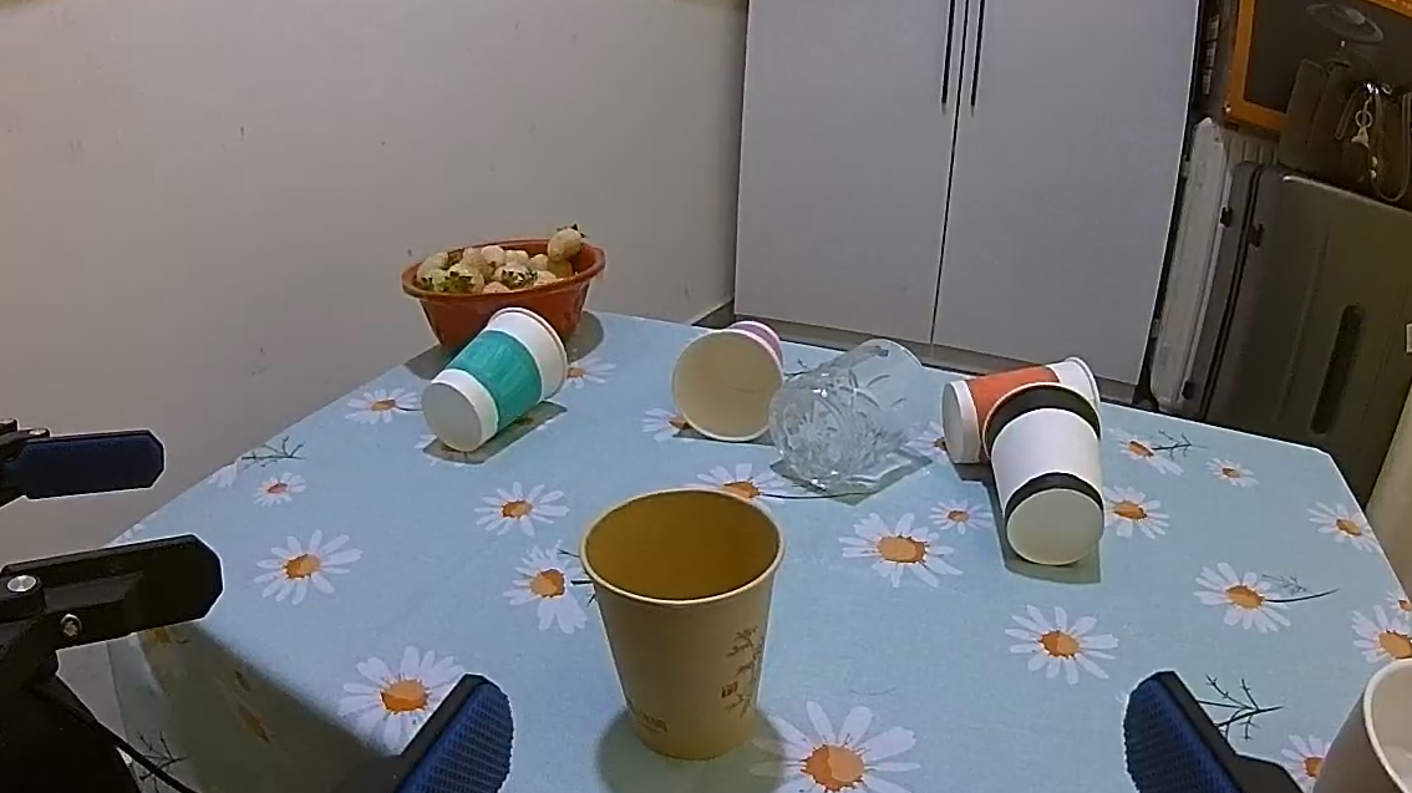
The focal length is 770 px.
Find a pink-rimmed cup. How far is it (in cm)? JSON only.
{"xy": [726, 380], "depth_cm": 50.0}
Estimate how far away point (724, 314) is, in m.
1.913
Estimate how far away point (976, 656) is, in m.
0.344
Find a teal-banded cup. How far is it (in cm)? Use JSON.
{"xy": [492, 391], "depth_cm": 46.8}
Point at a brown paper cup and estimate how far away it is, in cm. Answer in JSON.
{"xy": [684, 616], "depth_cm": 23.5}
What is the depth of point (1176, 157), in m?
1.427
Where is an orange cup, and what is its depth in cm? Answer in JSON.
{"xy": [990, 387], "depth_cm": 48.1}
